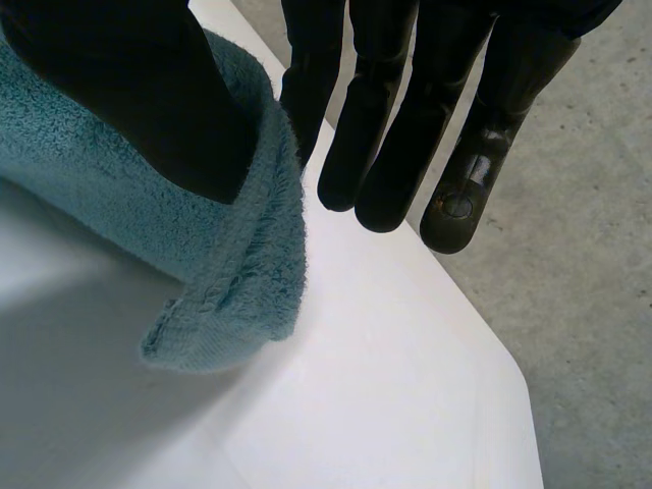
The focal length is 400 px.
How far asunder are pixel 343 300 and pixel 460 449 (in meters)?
0.164

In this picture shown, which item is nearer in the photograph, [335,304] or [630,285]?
[335,304]

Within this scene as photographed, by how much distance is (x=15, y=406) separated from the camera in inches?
5.12

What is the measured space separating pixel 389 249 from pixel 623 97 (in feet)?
1.247

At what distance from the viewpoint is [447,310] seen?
540mm

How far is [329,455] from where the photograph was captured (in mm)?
224

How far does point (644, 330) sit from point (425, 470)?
504 millimetres

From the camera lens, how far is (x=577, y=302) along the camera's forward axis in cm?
61.2

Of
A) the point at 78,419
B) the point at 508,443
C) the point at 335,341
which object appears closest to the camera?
the point at 78,419

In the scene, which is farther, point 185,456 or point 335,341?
point 335,341

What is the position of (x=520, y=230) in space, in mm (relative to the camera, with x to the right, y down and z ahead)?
(307, -16, 620)

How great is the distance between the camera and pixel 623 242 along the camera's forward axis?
22.53 inches

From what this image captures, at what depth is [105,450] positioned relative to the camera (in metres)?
0.142

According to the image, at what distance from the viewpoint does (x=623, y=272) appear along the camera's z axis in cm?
58.1

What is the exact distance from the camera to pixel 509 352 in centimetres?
66.5

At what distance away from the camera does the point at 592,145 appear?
559mm

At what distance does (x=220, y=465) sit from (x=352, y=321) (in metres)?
0.173

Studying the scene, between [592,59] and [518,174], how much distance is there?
0.571 feet

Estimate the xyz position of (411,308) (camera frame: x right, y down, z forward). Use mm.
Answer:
(98, 74, 442)

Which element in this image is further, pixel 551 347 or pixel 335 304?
pixel 551 347

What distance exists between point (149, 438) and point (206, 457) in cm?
2.7

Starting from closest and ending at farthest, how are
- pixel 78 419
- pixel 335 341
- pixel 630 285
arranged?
1. pixel 78 419
2. pixel 335 341
3. pixel 630 285

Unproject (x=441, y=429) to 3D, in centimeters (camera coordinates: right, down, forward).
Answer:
(10.0, 15.9, 33.6)
